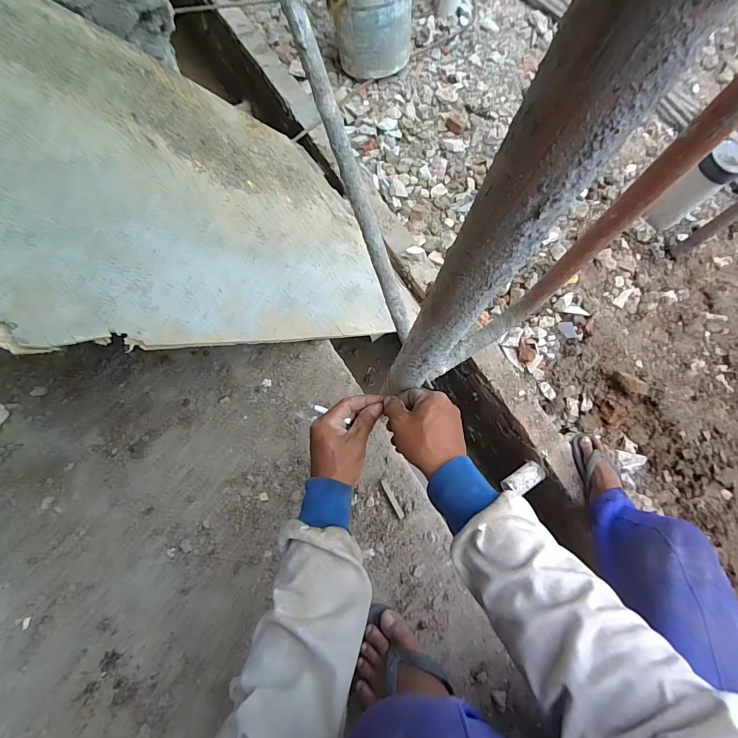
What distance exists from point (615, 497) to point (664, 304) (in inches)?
27.03

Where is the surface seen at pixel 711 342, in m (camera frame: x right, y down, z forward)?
(1.048, -0.080, 1.147)

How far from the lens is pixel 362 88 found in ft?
4.620

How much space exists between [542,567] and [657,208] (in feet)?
4.590

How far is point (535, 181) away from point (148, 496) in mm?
653

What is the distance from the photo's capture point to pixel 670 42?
4.21 inches

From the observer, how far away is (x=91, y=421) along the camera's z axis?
2.021 ft

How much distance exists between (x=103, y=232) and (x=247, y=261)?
0.225 m

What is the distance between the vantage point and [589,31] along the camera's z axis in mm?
114

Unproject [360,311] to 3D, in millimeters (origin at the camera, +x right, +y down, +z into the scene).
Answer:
(-19, -130, 853)

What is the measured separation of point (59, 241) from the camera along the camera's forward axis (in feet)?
1.243

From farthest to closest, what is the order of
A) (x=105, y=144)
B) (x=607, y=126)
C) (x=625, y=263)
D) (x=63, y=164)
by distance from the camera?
(x=625, y=263) → (x=105, y=144) → (x=63, y=164) → (x=607, y=126)

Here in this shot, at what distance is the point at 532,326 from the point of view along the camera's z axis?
45.45 inches

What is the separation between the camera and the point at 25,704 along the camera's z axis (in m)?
0.472

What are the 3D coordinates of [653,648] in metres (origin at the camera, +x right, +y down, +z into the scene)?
(0.199, 0.195, 0.262)

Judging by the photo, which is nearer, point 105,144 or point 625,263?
point 105,144

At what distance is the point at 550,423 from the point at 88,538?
3.462 feet

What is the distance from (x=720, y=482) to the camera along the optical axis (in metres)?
0.993

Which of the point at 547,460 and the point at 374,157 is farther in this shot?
the point at 374,157

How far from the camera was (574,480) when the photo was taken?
3.270ft

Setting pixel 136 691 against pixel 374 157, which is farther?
pixel 374 157

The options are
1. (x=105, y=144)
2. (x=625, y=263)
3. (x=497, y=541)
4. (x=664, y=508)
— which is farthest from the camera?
(x=625, y=263)

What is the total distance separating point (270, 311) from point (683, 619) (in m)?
0.655
